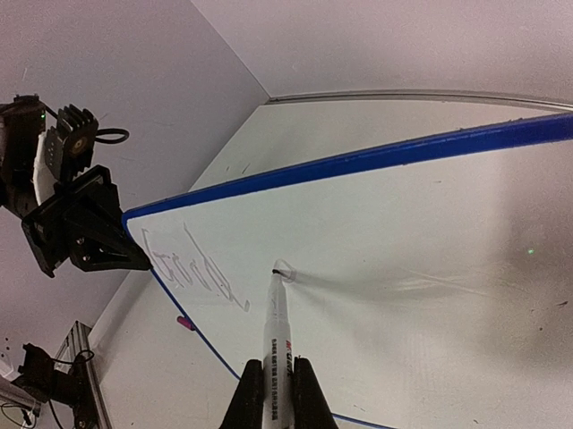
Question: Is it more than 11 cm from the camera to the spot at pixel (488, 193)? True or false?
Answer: False.

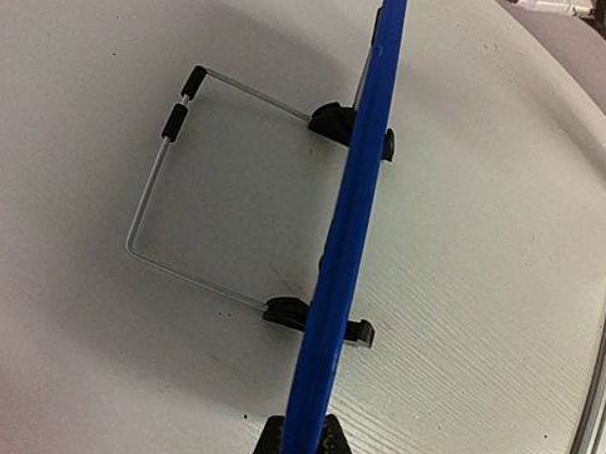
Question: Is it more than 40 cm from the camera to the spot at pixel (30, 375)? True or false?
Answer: False.

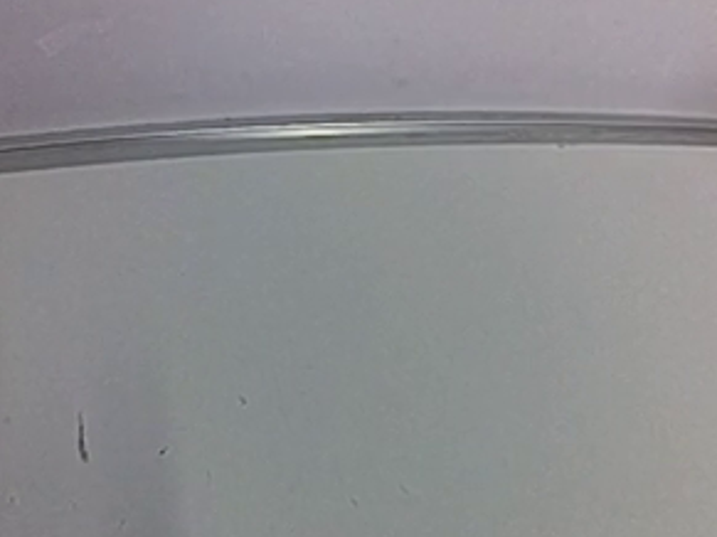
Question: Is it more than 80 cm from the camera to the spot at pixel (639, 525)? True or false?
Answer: False.

